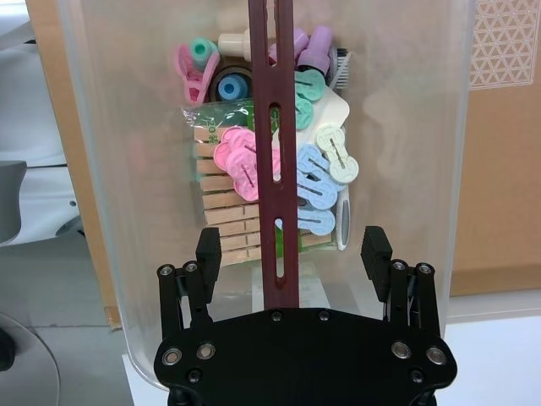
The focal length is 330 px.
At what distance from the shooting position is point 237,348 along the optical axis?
111 mm

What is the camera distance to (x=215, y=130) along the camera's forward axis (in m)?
0.285

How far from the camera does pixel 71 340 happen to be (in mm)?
976

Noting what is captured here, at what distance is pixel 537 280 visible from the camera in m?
0.368

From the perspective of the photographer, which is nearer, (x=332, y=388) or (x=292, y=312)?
(x=332, y=388)

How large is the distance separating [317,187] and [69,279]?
906 millimetres

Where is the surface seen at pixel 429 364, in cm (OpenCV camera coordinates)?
(5.1, 5.2, 10.5)

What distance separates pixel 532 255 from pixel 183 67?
0.407m

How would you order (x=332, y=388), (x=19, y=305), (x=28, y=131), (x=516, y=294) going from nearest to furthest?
(x=332, y=388), (x=516, y=294), (x=28, y=131), (x=19, y=305)

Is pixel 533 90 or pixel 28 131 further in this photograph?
pixel 28 131

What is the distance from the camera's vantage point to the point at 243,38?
281 millimetres

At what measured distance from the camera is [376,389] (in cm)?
9.8

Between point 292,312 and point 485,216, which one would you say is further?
point 485,216

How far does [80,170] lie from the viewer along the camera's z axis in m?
0.331

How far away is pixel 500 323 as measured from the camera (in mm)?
342

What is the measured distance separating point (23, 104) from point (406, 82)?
47.1 centimetres

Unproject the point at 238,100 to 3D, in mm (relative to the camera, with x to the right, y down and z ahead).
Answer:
(-25, -88, 281)

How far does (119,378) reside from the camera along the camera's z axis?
101.0 cm

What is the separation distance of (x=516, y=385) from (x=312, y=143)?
34.8cm

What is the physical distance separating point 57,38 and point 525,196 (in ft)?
1.589

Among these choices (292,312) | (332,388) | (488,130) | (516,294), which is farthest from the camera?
(516,294)

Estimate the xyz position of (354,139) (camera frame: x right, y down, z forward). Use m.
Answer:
(0.085, -0.063, 0.327)

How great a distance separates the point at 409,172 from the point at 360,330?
0.255 meters
